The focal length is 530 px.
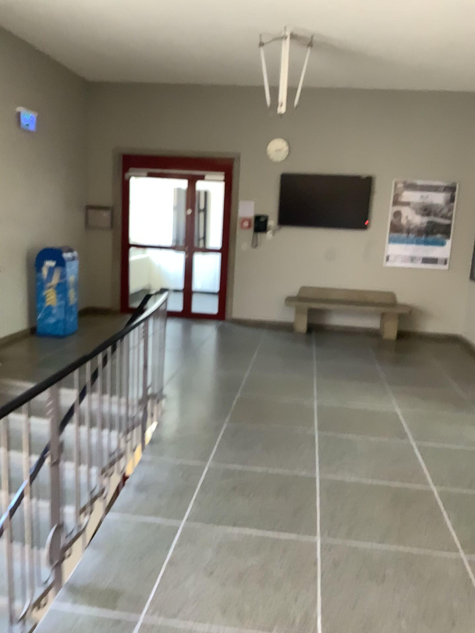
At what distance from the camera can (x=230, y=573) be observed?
2326 millimetres

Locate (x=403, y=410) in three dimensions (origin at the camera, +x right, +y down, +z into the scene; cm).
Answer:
(139, 84, 442)

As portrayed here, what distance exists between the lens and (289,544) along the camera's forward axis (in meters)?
2.56

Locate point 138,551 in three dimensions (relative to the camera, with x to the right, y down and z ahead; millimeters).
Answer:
(-453, 1118, 2453)

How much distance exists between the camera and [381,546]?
101 inches

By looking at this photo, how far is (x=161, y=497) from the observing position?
116 inches

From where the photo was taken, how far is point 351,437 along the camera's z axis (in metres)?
3.85

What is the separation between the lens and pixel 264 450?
11.8 ft

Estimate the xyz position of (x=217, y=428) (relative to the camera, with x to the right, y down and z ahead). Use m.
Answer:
(-0.14, 0.88, 3.94)

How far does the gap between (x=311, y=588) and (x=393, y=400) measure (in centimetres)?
265

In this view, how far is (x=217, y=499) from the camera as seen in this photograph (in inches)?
116

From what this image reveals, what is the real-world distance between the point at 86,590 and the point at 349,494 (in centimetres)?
154

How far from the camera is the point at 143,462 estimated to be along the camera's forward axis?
3.37m

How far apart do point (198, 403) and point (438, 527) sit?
2.19 m

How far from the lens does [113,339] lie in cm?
309

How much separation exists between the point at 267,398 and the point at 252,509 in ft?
5.94
